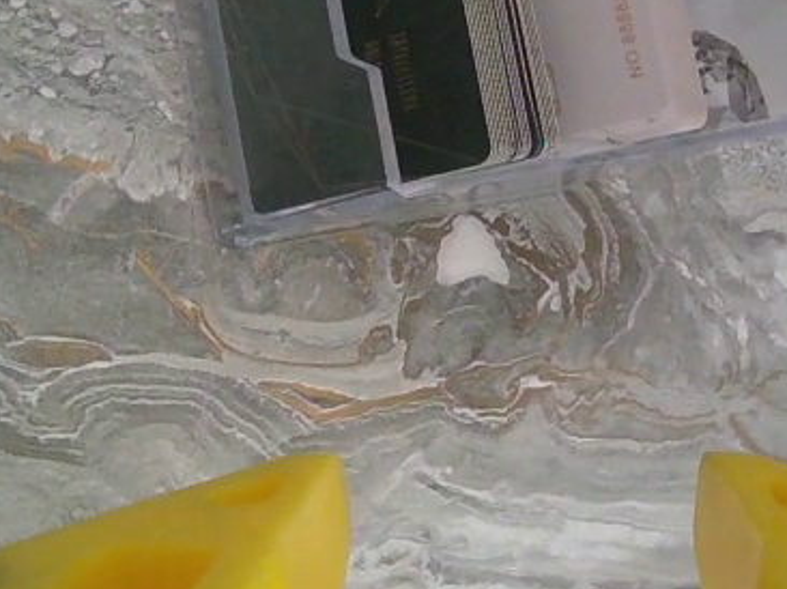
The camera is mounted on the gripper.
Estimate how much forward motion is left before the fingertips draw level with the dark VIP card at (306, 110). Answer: approx. 0.085 m
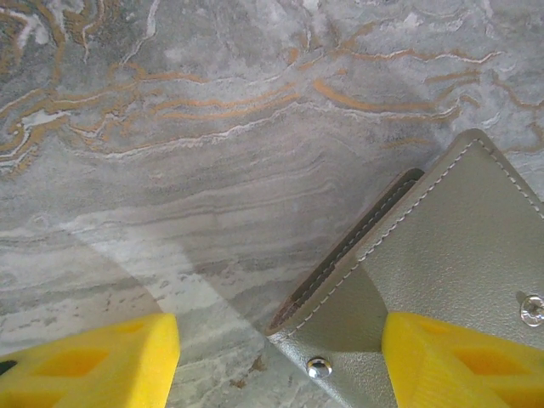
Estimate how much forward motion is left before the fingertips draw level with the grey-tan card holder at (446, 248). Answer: approx. 0.010 m
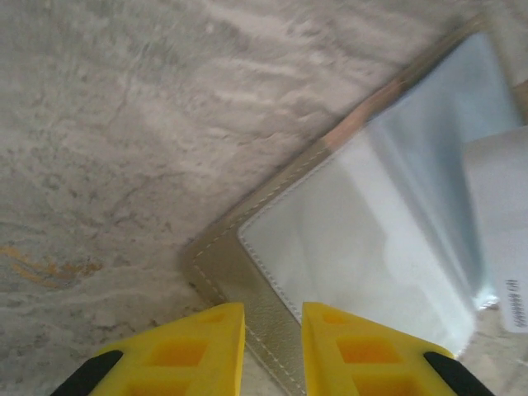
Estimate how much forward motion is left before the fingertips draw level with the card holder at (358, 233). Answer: approx. 0.032 m
